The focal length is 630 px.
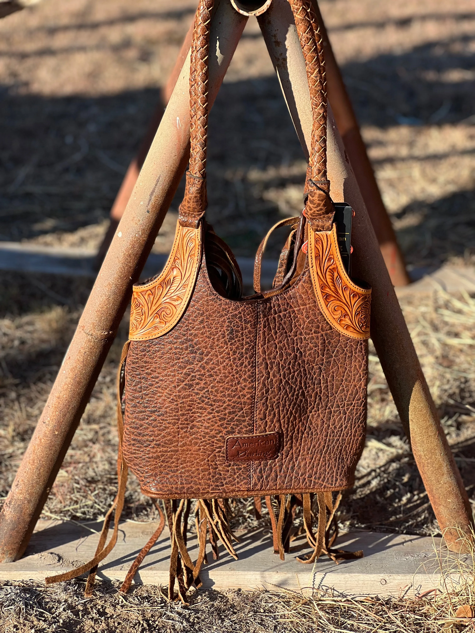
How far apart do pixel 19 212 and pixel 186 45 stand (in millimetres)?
2781

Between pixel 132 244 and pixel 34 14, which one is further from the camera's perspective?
pixel 34 14

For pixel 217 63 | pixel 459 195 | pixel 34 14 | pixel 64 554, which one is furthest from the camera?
pixel 34 14

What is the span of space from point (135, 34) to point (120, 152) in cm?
338

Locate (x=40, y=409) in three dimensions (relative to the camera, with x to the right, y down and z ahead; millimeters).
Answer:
(-692, 329, 2213)

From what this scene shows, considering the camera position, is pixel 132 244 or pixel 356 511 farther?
pixel 356 511

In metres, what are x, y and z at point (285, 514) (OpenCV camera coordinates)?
(0.11, 0.46, 1.46)

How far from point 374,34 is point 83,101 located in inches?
148

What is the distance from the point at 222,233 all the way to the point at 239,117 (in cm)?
217

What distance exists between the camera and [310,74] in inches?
45.6

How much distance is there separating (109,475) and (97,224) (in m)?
2.15

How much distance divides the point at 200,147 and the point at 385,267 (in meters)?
0.48

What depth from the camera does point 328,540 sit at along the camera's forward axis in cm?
148

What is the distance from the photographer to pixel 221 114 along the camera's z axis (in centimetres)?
542

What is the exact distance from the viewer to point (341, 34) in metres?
7.55

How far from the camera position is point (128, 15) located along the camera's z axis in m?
8.51

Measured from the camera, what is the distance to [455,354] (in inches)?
101

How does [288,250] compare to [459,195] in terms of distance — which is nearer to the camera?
[288,250]

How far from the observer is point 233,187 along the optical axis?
4.21 m

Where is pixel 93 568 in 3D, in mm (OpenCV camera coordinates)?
(-327, 574, 1430)

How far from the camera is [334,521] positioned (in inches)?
62.1

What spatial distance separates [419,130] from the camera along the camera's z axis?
5.07 metres

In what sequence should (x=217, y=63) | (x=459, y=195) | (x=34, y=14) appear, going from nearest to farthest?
1. (x=217, y=63)
2. (x=459, y=195)
3. (x=34, y=14)
